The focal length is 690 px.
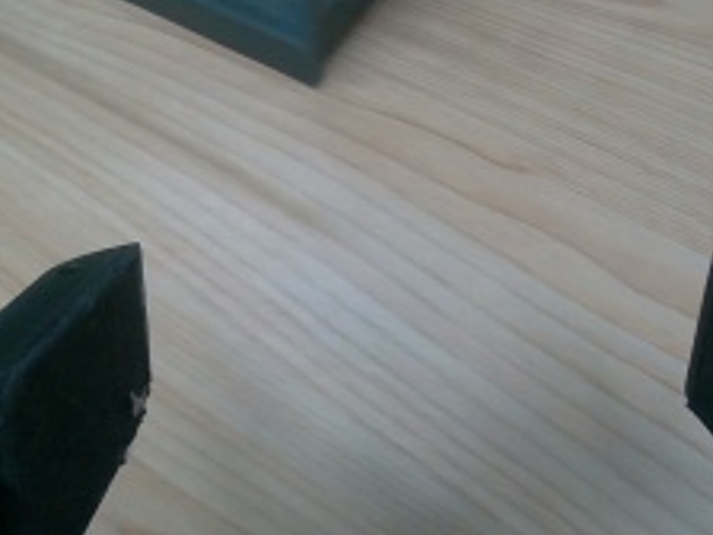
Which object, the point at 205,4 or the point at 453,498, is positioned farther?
the point at 205,4

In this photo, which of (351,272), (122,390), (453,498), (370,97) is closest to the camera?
(122,390)

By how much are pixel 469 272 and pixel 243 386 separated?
0.197 feet

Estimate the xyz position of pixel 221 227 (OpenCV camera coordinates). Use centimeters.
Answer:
(-3.5, -1.0, 17.6)

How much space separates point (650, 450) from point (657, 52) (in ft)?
0.429

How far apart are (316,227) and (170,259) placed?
37mm

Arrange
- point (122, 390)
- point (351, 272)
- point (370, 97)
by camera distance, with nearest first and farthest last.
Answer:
point (122, 390) < point (351, 272) < point (370, 97)

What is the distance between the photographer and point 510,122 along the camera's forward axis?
0.648ft

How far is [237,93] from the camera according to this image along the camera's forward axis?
205mm

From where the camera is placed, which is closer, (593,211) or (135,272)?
(135,272)

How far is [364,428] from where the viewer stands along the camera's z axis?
0.147 metres

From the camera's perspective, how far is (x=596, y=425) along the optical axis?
14.7 centimetres

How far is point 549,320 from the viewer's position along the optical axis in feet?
0.528

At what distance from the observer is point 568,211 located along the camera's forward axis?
0.179 m

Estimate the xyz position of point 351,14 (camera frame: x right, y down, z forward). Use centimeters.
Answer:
(-0.1, -7.7, 21.0)

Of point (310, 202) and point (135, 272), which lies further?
point (310, 202)

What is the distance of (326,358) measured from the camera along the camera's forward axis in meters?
0.156

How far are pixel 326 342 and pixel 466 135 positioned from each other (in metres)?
0.075

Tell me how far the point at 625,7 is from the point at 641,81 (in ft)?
0.122

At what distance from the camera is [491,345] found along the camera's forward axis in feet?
0.517

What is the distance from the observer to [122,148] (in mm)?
192

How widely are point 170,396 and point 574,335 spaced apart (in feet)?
0.300

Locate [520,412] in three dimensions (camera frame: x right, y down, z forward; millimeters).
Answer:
(35, 31, 149)
